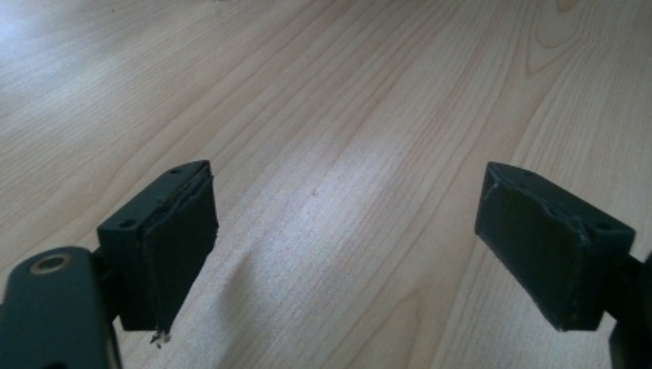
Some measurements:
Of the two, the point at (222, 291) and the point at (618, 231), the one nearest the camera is the point at (618, 231).
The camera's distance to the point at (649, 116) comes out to 168 millimetres.
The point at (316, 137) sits 155 millimetres from the camera.
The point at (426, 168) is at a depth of 149 millimetres.
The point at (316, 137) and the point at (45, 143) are 121 millimetres apart.
